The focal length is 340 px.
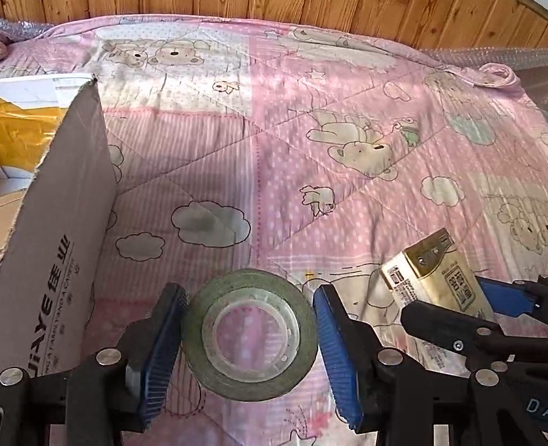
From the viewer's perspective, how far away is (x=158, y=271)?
0.250 metres

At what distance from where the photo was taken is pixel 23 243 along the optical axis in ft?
0.409

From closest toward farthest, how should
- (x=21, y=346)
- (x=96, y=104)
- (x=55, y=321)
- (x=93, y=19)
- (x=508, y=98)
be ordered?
1. (x=21, y=346)
2. (x=55, y=321)
3. (x=96, y=104)
4. (x=93, y=19)
5. (x=508, y=98)

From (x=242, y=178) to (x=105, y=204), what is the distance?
12.7 cm

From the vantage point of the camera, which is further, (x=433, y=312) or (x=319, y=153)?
(x=319, y=153)

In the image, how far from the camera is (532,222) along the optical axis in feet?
1.208

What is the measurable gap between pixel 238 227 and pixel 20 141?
0.210m

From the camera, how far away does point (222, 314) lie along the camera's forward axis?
0.116 m

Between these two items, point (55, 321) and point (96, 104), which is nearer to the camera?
point (55, 321)

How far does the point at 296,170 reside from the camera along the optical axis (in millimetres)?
335

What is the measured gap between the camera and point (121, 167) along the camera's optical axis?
299 millimetres

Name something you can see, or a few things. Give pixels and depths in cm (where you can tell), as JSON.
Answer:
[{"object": "bed", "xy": [360, 139], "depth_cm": 38.5}, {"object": "tape roll", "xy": [249, 341]}, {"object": "box", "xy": [51, 227], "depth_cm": 15.3}]

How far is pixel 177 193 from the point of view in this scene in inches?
11.57

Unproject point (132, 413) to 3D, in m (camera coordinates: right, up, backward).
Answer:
(-0.030, -0.042, -0.062)

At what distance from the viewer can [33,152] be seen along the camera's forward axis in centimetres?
23.8

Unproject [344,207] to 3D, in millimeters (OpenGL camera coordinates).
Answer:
(68, 15, -320)

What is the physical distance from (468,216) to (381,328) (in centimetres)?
18.7

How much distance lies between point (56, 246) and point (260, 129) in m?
0.257
